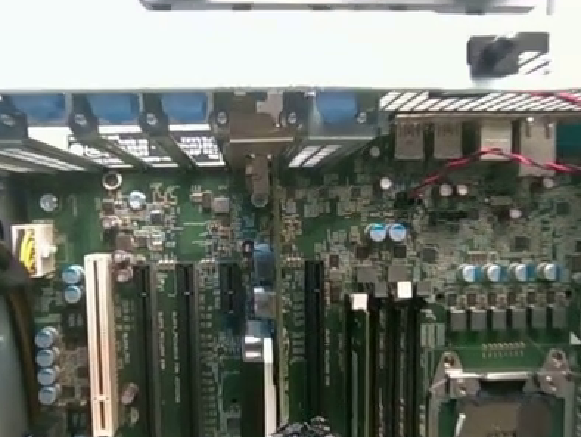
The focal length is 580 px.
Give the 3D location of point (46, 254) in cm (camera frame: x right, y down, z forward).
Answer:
(-11.1, 1.7, 26.1)

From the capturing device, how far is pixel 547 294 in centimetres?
29.0

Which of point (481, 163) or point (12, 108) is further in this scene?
point (481, 163)

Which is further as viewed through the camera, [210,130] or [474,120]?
[474,120]

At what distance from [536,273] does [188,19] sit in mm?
226

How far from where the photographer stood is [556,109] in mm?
253

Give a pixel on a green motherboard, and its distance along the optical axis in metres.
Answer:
(395, 297), 0.269 metres

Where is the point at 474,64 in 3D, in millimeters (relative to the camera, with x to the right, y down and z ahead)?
(41, -35, 136)

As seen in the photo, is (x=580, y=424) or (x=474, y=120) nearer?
(x=474, y=120)

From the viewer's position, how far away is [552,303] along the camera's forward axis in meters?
0.29

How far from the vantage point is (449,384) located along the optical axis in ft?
0.93

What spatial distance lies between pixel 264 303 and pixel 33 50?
125 millimetres

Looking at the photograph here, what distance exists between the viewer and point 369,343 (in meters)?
0.28

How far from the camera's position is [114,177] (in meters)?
0.28

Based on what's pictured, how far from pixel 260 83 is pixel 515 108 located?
0.15 meters

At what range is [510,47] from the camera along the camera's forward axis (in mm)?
135

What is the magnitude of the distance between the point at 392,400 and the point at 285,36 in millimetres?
205

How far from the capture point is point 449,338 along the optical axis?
28.7 cm
